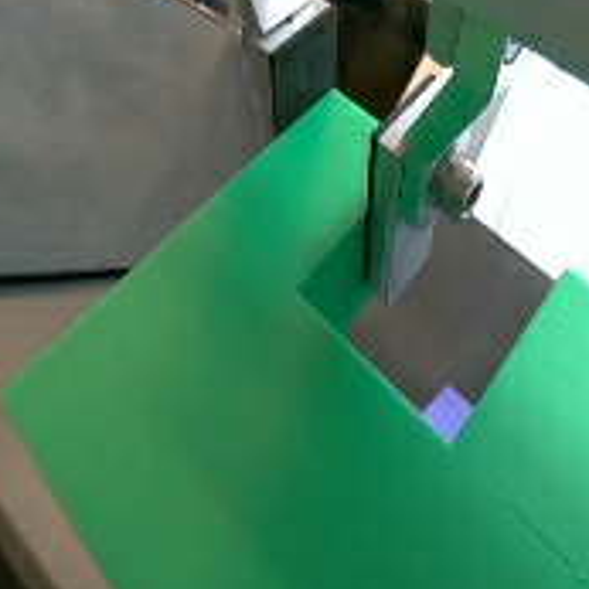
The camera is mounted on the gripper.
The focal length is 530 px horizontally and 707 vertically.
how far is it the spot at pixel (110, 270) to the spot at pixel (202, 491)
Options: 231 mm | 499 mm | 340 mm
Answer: 340 mm
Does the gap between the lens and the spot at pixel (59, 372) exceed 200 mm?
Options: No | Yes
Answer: No
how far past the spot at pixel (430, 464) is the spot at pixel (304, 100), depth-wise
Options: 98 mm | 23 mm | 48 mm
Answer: 48 mm
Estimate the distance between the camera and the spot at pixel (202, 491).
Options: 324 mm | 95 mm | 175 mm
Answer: 95 mm
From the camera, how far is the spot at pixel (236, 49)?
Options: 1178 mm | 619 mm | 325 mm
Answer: 619 mm
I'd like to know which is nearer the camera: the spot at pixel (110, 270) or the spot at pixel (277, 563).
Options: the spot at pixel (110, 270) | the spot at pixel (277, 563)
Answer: the spot at pixel (277, 563)
